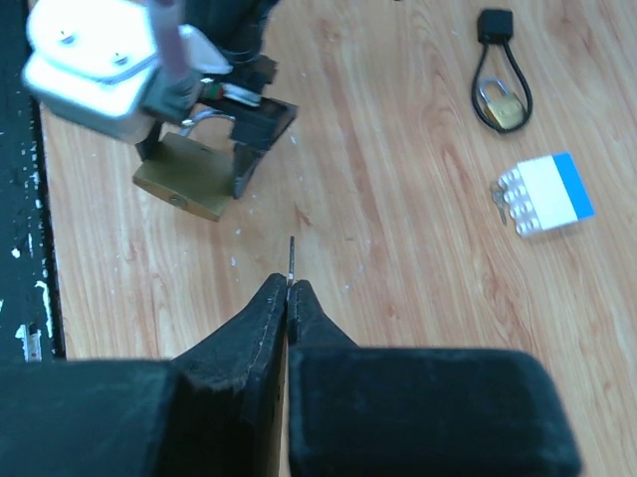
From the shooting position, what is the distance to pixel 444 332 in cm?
37.6

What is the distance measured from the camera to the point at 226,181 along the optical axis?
314 mm

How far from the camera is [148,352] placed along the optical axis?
12.95 inches

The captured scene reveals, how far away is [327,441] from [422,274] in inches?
14.41

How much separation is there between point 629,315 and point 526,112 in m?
0.220

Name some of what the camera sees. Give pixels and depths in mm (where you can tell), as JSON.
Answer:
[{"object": "key", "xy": [292, 256], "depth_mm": 364}, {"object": "small brass padlock", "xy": [504, 104], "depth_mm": 431}, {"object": "white-and-blue block", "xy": [549, 192], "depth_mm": 390}, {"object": "black cable", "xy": [475, 89]}]

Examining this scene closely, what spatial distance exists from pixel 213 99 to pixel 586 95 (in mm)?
439

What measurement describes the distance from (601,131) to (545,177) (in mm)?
127

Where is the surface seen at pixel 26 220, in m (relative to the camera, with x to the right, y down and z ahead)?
(-0.236, -0.015, 0.336)

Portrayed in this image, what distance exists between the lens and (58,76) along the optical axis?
14.6cm

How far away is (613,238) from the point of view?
42.9cm

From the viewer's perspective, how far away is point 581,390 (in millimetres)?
386

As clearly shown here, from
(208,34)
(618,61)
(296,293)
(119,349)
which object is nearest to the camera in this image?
(296,293)

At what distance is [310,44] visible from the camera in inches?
16.56

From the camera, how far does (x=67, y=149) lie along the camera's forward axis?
354 mm

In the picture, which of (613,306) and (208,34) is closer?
(208,34)

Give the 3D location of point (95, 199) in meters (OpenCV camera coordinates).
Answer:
(-0.186, -0.033, 0.349)

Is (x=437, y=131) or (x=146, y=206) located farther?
(x=437, y=131)
